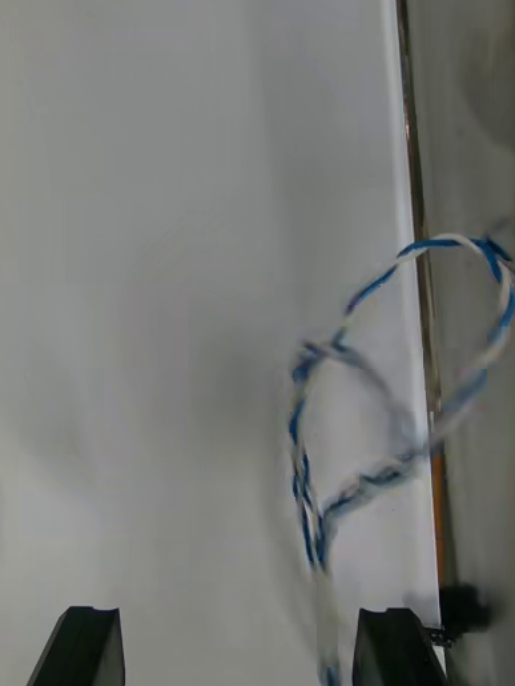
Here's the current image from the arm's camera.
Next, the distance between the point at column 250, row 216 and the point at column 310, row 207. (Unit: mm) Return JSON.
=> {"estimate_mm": 12}
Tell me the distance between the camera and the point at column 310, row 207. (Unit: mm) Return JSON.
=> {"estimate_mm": 108}
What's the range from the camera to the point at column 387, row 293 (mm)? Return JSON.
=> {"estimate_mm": 114}
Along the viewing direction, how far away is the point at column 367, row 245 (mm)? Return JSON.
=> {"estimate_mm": 111}
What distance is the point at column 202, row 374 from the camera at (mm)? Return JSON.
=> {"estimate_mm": 119}
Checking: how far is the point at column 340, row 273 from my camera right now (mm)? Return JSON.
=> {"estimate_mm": 113}
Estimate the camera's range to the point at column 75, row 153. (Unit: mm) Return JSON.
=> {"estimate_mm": 104}
